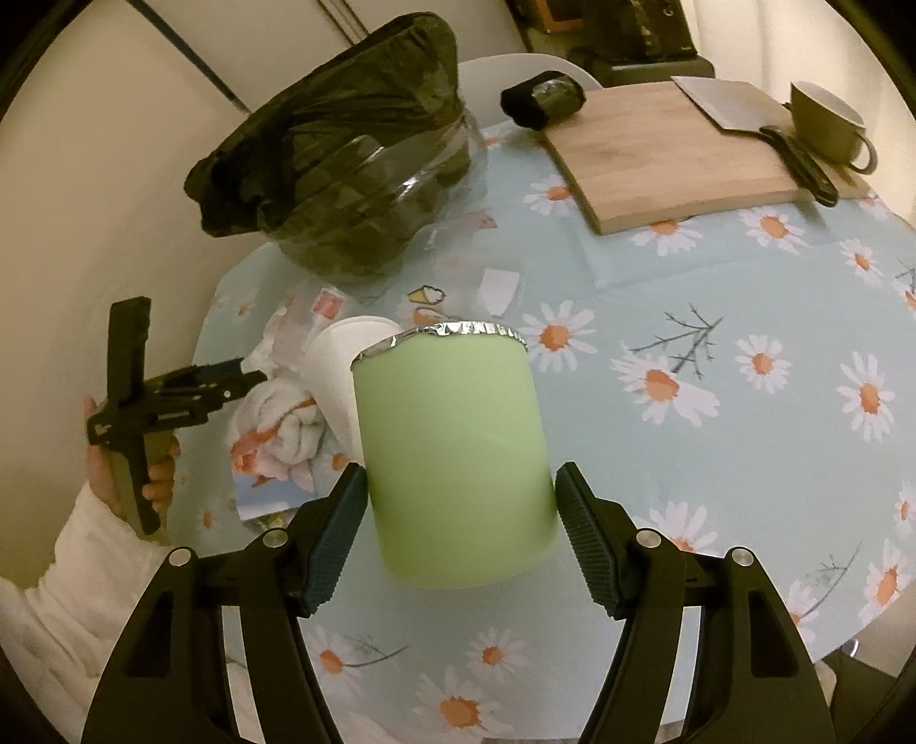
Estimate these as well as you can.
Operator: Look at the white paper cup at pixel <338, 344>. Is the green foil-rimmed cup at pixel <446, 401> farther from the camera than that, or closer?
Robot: Closer.
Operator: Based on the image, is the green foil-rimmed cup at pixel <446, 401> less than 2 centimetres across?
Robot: Nope.
